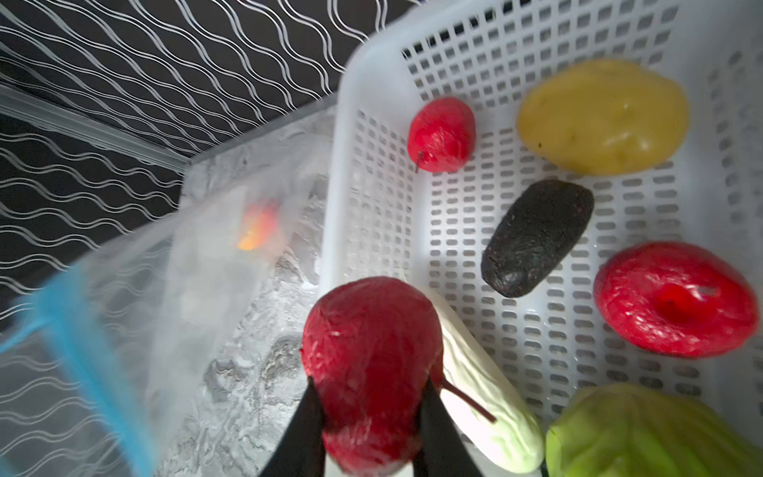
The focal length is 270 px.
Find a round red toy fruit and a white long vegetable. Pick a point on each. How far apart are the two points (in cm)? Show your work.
Round red toy fruit: pixel (441, 134), depth ~ 22.1 cm
White long vegetable: pixel (510, 441), depth ~ 16.8 cm
Difference in the image plane ~ 20.0 cm
Depth difference = 22.1 - 16.8 = 5.3 cm
Straight-line distance = sqrt(difference in the image plane**2 + depth difference**2) = sqrt(20.0**2 + 5.3**2) = 20.7 cm
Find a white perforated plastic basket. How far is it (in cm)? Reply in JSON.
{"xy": [411, 225], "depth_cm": 26.4}
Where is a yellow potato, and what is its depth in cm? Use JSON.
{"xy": [602, 120], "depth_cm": 16.5}
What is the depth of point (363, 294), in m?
0.09
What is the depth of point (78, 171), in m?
0.55
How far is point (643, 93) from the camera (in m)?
0.16
